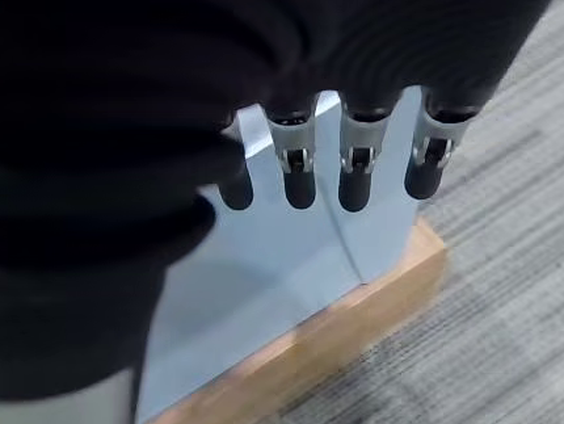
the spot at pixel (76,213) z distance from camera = 6.7 cm
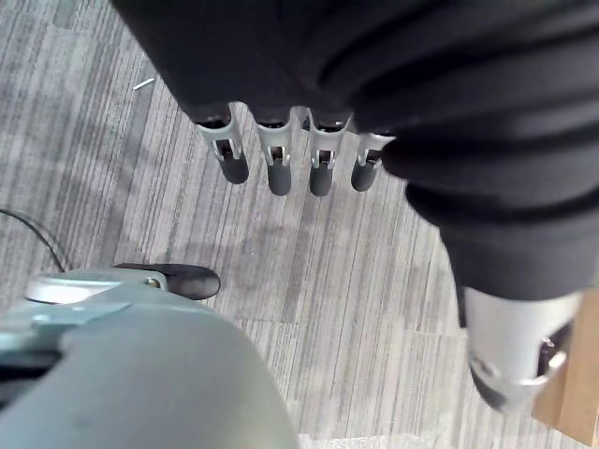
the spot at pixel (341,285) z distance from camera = 66.1 cm
